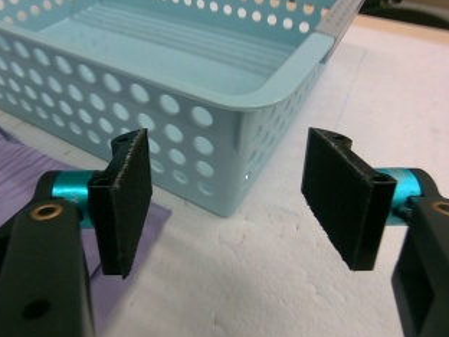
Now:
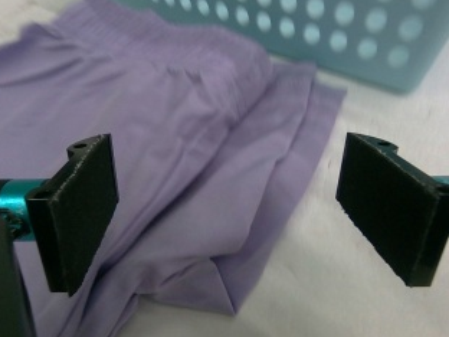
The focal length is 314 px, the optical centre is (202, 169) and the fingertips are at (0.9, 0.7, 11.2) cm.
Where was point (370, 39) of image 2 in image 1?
[179, 171]
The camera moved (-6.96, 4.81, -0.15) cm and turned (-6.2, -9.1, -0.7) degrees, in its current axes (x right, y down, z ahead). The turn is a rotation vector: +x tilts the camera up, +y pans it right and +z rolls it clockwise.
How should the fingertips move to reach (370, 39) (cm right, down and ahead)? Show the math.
In image 1: (179, 171)
Lens distortion: small
Corrected for the turn = (179, 171) rotated by (6.2, 9.1, 0.7) degrees = (229, 137)
Disparity in x = 229 - 370 = -141 px
Pixels from centre = 229 - 202 = 27 px
Depth = (focal length · move right - pixels from centre · move ahead) / disparity = (314 · (-6.96) - 27 · (-0.15)) / (-141) = (-2185.44 - (-4.05)) / (-141) = -2181.39 / (-141) = 15.5 cm
Right of the camera = (x - centre x) · depth / focal length = (370 - 202) · 15.5 / 314 = 8.3 cm
Down from the camera = (y - centre y) · depth / focal length = (39 - 169) · 15.5 / 314 = -6.4 cm
From the fingertips = (right, down, depth) - fingertips = (8.3, -6.4, 15.5) - (0.9, 0.7, 11.2) = (7.4, -7.1, 4.3) cm
Between the fingers? no
